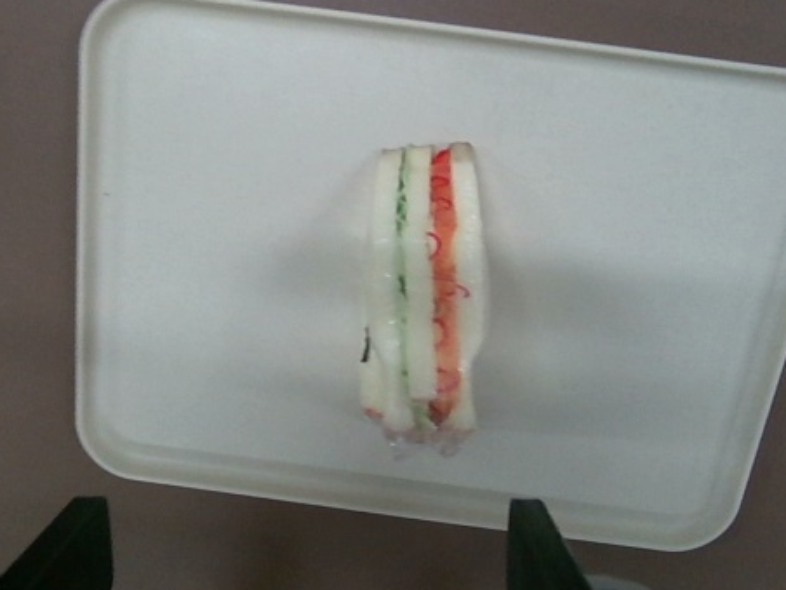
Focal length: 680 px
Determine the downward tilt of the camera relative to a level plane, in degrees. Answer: Roughly 75°.
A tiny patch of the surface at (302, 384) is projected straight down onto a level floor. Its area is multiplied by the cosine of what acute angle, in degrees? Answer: Roughly 0°.
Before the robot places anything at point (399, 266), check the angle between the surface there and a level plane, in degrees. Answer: Roughly 30°.
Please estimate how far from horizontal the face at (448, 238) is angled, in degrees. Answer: Roughly 42°.
